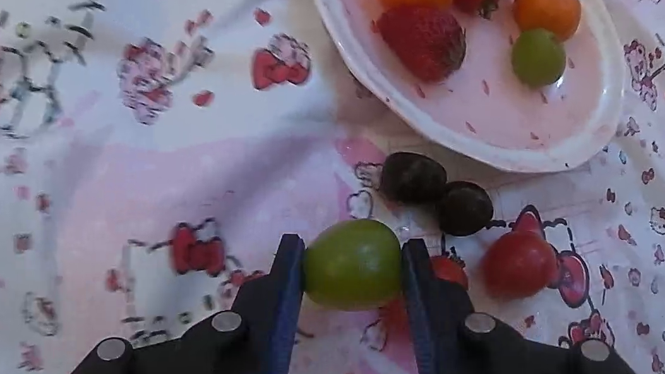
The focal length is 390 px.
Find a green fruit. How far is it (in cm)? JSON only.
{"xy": [352, 274], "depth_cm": 11.3}
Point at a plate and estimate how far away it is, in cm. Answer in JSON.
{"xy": [589, 143], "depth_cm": 17.6}
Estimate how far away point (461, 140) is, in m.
0.161
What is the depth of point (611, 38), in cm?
20.9
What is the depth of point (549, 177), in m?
0.184
